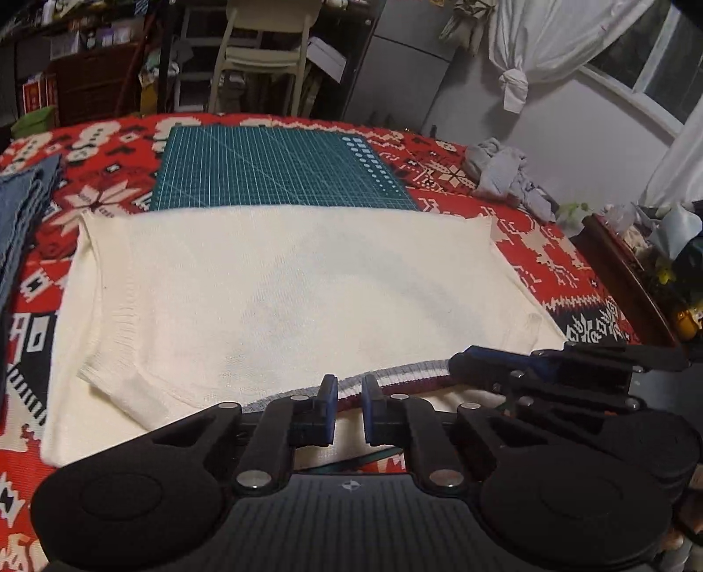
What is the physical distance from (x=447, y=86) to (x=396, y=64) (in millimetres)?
393

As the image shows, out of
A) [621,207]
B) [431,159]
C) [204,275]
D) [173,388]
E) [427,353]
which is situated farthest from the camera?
[621,207]

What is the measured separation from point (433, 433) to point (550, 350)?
0.126m

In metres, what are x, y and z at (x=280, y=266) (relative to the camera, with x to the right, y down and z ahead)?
(-0.051, -0.029, 0.232)

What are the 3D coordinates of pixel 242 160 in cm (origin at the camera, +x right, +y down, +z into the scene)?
(-12.9, -17.1, 34.3)

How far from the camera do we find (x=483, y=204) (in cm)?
45.3

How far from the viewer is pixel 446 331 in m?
0.244

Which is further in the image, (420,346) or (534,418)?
(420,346)

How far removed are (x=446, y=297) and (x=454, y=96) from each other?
1.810 meters

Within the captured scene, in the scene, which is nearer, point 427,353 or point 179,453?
point 179,453

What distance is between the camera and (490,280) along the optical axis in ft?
0.973

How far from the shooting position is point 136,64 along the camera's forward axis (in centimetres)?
96.4

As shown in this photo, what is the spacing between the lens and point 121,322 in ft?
0.546

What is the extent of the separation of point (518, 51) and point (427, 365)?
1.575 meters

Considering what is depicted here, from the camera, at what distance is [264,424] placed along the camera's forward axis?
0.082 meters

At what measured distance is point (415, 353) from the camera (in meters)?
0.226

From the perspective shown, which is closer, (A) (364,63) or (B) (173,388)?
(B) (173,388)

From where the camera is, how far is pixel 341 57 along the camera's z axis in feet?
4.273

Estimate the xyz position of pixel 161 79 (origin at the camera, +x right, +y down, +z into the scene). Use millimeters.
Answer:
(-869, -1038, 1033)

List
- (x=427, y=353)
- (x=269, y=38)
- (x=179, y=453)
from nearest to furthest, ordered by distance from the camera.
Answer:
1. (x=179, y=453)
2. (x=427, y=353)
3. (x=269, y=38)

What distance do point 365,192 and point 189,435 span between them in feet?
1.119

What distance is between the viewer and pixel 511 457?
0.201 feet

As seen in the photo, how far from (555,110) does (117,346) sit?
1618 millimetres
